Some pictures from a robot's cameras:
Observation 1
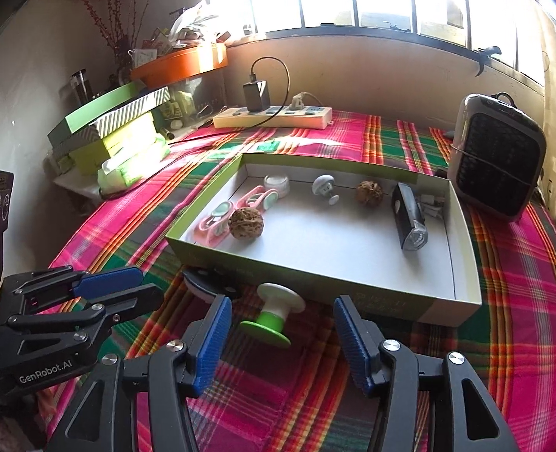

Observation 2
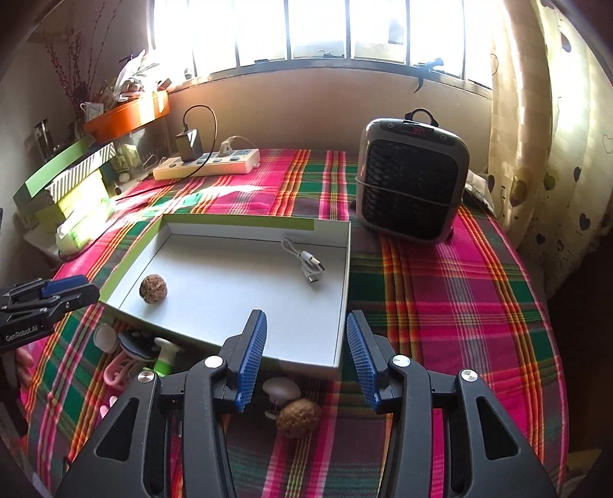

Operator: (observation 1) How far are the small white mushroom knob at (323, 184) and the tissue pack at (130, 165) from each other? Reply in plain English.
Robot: The real-world distance between the small white mushroom knob at (323, 184) and the tissue pack at (130, 165) is approximately 31.9 cm.
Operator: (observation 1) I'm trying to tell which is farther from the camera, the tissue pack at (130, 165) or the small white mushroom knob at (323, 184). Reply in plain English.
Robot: Between the small white mushroom knob at (323, 184) and the tissue pack at (130, 165), the one that lies farther from the camera is the tissue pack.
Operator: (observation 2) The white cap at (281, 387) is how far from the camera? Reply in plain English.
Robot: Measured from the camera, the white cap at (281, 387) is 13.5 cm away.
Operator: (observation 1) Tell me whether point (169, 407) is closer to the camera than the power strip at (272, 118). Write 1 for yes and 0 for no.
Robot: 1
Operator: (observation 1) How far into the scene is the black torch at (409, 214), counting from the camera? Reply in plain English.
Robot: The z-distance from the camera to the black torch at (409, 214) is 17.3 cm.
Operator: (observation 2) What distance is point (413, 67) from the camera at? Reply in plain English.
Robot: The camera's distance to point (413, 67) comes out to 35.6 cm.
